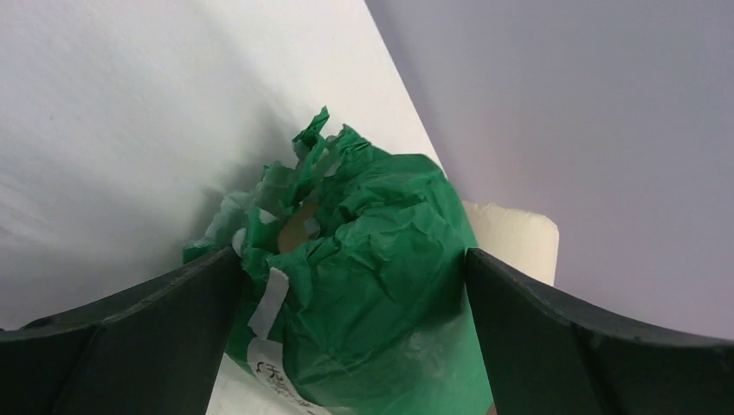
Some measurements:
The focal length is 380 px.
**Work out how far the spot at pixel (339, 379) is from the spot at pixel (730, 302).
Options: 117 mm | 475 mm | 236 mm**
475 mm

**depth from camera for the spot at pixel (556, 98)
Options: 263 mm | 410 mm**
263 mm

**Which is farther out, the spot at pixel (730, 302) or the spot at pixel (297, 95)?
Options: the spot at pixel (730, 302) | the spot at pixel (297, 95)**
the spot at pixel (730, 302)

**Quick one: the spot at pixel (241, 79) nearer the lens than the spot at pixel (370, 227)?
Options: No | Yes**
No

